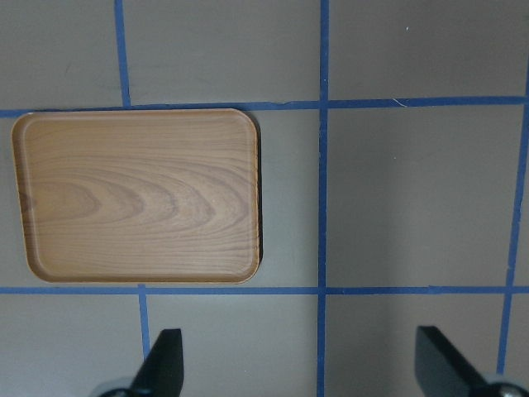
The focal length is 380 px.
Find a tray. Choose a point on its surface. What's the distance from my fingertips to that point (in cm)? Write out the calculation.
Where the fingertips would meet: at (296, 337), depth ≈ 16.0 cm
Tray: at (144, 194), depth ≈ 49.7 cm
Forward = object depth - fingertip depth = 49.7 - 16.0 = 33.7 cm
Right of the fingertips ≈ -17.1 cm
Down from the fingertips ≈ -6.4 cm
Straight-line distance = sqrt(forward^2 + right^2 + down^2) = sqrt(33.7^2 + (-17.1)^2 + (-6.4)^2) = 38.3 cm
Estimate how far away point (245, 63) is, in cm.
46.3
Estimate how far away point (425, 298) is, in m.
0.51
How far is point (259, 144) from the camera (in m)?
0.48
